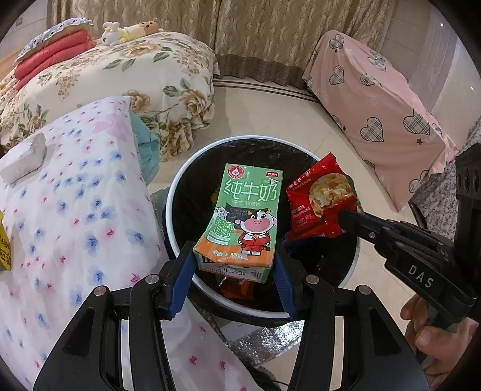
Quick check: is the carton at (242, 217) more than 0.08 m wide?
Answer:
Nope.
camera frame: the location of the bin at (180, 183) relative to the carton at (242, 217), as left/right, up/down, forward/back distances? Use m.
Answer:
0.056 m to the left / 0.026 m up / 0.056 m forward.
